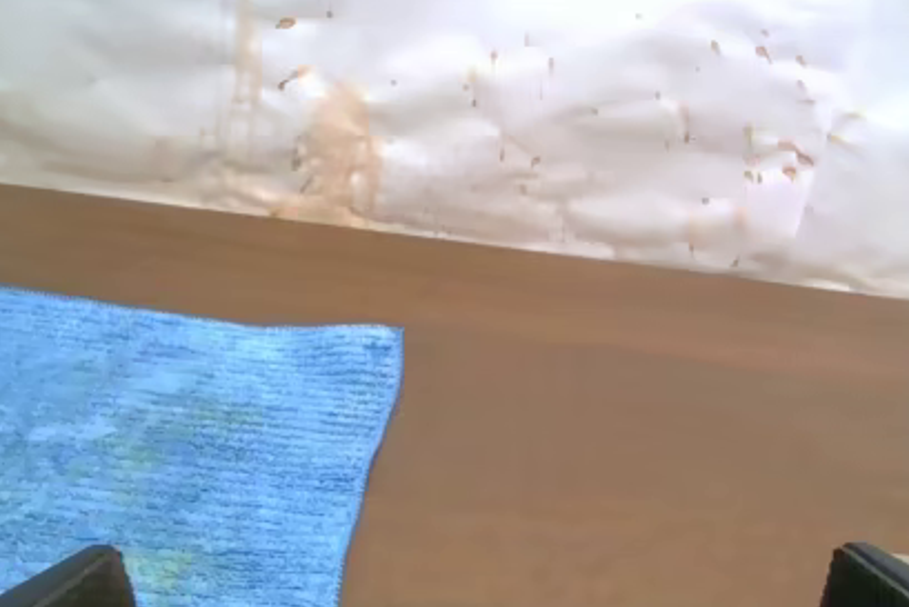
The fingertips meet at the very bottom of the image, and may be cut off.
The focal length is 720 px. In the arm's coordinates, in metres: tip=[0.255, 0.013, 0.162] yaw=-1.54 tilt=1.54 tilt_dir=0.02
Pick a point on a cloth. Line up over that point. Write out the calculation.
Cloth: pixel (38, 425)
Going straight down, the gripper lands: below the image
Error right in the image ≈ -0.207 m
Error up in the image ≈ 0.211 m
Image right, in the arm's axes = (cos(yaw), sin(yaw)) = (cos(-1.54), sin(-1.54)) = (0.031, -1.000)
Image up, in the arm's axes = (-sin(yaw), cos(yaw)) = (1.000, 0.031)
Move = error right · image right + error up · image up = -0.207 · (0.031, -1.000) + 0.211 · (1.000, 0.031) = (0.205, 0.214) m
Target = tip + move = (0.255, 0.013) + (0.205, 0.214) = (0.460, 0.227) m
Length of the move = √(0.205² + 0.214²) = 0.296 m
Lined up before the move (within 0.02 m)? 0.296 ≥ 0.02, so no
